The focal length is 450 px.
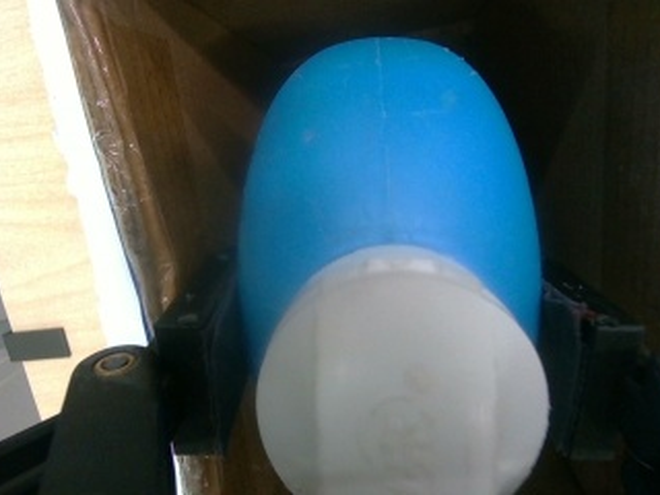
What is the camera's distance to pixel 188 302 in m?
0.076

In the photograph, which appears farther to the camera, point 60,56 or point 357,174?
point 60,56

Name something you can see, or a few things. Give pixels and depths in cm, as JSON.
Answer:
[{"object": "blue bottle", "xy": [388, 176], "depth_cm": 7.6}]

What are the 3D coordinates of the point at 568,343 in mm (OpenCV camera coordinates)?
(41, 17, 76)

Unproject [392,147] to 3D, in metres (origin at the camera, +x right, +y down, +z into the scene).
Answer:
(0.011, -0.017, 0.078)

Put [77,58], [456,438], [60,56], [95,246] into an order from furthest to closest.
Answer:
[95,246], [60,56], [77,58], [456,438]

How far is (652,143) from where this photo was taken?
3.17 inches

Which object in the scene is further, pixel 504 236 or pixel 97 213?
pixel 97 213

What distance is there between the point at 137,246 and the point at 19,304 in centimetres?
27.7

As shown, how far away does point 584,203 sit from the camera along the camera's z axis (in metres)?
0.087

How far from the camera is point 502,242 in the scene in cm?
7.8

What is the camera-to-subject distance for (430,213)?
7.5 cm

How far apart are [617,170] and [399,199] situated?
5.2 cm

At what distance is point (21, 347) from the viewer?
1.013 ft

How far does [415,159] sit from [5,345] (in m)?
0.353

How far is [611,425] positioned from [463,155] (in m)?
0.052

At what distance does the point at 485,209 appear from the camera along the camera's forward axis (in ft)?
0.255

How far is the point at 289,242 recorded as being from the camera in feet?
0.255
